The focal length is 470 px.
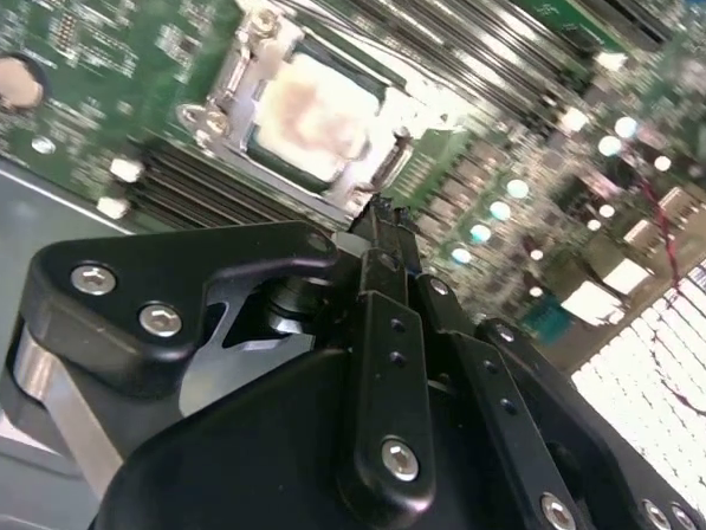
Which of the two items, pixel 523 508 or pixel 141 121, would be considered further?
pixel 141 121

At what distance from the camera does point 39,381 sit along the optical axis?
7.2 centimetres

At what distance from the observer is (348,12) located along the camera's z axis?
17.6 cm

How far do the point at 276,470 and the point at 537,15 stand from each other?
18.0 centimetres

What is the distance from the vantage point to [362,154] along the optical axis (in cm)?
20.1

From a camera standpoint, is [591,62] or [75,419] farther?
[591,62]

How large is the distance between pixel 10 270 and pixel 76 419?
220 millimetres

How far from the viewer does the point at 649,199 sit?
21.0cm

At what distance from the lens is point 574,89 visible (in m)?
0.179

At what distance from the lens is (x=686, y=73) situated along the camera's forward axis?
18.8 centimetres

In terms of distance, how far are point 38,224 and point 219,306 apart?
0.175m

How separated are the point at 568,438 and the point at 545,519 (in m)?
0.037

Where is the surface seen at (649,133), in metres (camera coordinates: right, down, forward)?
(0.129, -0.057, 0.201)

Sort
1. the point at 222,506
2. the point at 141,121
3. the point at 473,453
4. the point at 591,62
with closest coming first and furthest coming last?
the point at 222,506 < the point at 473,453 < the point at 591,62 < the point at 141,121

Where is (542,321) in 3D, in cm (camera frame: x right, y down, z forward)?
(10.0, 3.0, 24.8)

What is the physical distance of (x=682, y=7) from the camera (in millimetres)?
175

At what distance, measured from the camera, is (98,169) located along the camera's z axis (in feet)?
0.699

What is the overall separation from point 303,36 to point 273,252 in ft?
0.380

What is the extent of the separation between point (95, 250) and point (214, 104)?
13.4cm

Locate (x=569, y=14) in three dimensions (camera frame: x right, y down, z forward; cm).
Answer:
(7.3, -8.4, 15.5)

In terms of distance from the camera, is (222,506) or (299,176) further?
(299,176)

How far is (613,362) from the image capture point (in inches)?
8.23

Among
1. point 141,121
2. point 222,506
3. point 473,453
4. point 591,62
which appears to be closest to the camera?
point 222,506
